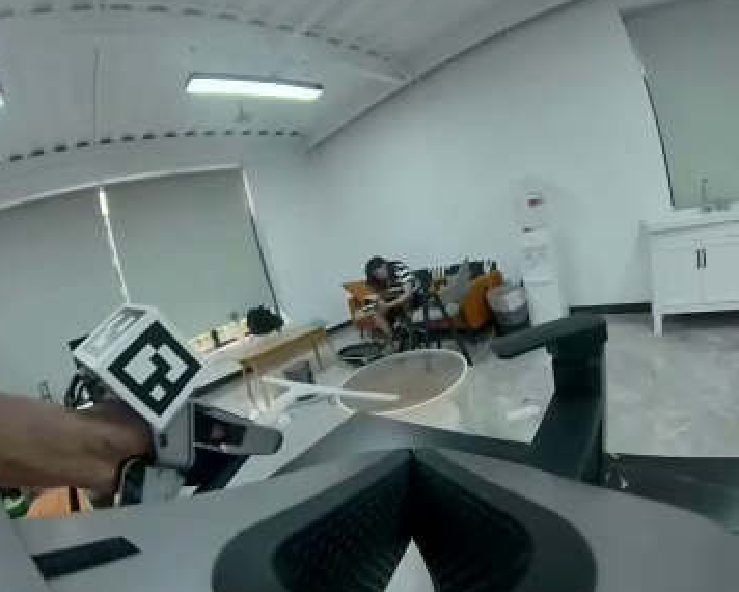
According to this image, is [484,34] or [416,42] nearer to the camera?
[484,34]

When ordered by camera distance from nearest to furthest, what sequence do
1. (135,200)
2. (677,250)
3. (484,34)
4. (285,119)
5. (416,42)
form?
(677,250) < (484,34) < (416,42) < (135,200) < (285,119)

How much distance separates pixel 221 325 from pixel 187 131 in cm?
216.6

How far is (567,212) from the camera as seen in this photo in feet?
7.363

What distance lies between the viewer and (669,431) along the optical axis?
2.986ft

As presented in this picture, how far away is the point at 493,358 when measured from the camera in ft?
7.116

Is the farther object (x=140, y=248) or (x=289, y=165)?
(x=289, y=165)

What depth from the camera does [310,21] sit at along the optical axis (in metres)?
1.825

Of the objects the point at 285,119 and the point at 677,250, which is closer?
the point at 677,250

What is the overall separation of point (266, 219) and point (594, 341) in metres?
4.008

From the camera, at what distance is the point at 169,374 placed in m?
0.217

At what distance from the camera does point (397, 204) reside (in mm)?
3479

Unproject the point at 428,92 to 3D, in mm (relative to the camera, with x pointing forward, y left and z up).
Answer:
(2808, -545, 2070)

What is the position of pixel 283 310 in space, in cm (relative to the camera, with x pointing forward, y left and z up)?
(395.4, 108.7, -18.2)

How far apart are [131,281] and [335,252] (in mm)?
2506

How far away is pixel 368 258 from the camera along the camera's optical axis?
4.032 metres

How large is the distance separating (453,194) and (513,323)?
142.8cm

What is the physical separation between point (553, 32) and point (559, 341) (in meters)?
3.047

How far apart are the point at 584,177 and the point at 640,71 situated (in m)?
0.959

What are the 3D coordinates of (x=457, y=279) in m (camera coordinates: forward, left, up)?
(2.162, -0.624, 0.118)

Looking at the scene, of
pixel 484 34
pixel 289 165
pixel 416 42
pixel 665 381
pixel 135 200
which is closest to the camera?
pixel 665 381

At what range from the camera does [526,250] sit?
2326mm

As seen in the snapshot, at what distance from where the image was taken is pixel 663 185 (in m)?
1.650
